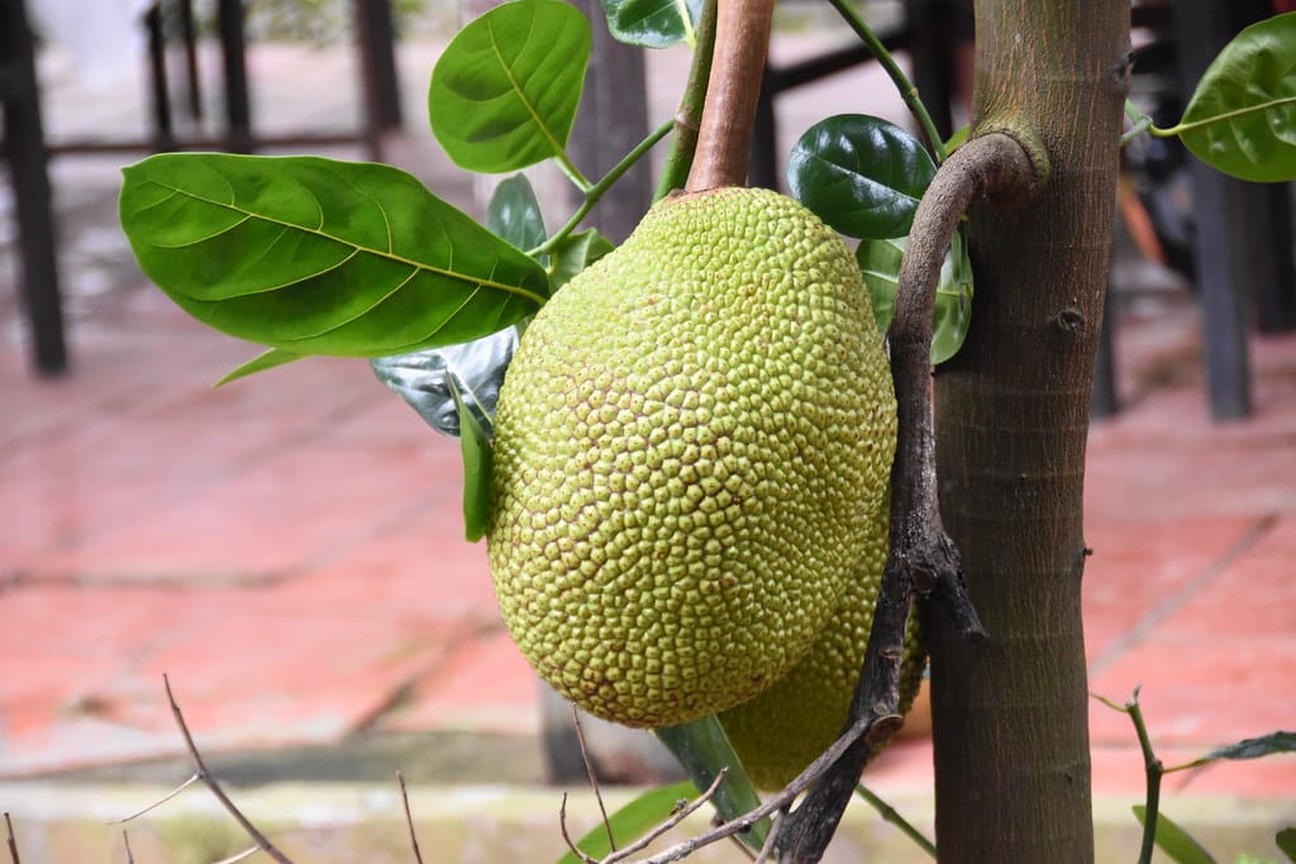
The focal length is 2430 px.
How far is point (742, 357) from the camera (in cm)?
143.0
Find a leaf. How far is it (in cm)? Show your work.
Position in the image: (319, 254)
Edges: (120, 211), (544, 297)
Size in the image = sqrt((544 - 120)**2 + (297 - 211)**2) = 433 px
Real size ~ 26.2 cm
Distance = focal length * real size / size in the image = 2430 * 26.2 / 433 = 147.0 cm
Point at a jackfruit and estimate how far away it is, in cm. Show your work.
Position in the image: (689, 461)
Edges: (610, 716), (770, 192)
Size in the image = sqrt((770 - 610)**2 + (716 - 192)**2) = 548 px
Real size ~ 32.7 cm
Distance = focal length * real size / size in the image = 2430 * 32.7 / 548 = 145.0 cm
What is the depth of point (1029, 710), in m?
1.587
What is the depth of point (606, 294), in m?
1.479
